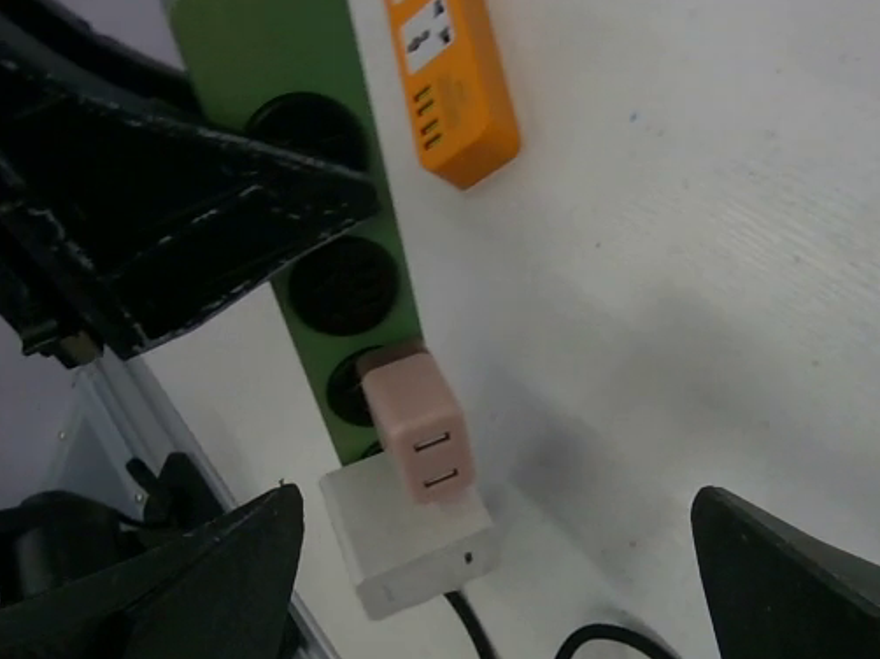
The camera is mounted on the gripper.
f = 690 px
Shifting the green power strip near 256,46 which way, right or left in the camera view, would widen the horizontal gap between it and the white charger cube near 409,551?
Answer: Left
Viewing this photo on a small screen that starts at the top and scrolls down, which of the orange power strip near 460,104 or the white charger cube near 409,551 comes into view last?
Answer: The white charger cube
To get the orange power strip near 460,104 sliding toward the green power strip near 256,46, which side of it do I hit, right or left, camera view?
Answer: Right
Would the white charger cube near 409,551 have a smaller row number than the orange power strip near 460,104 in an image array where row 0 is the top?
Answer: No
A robot ignoring depth compares the image sizes of the orange power strip near 460,104 and the white charger cube near 409,551. Would it overestimate or underestimate the true size of the white charger cube near 409,551 relative to the orange power strip near 460,104?
Answer: Overestimate
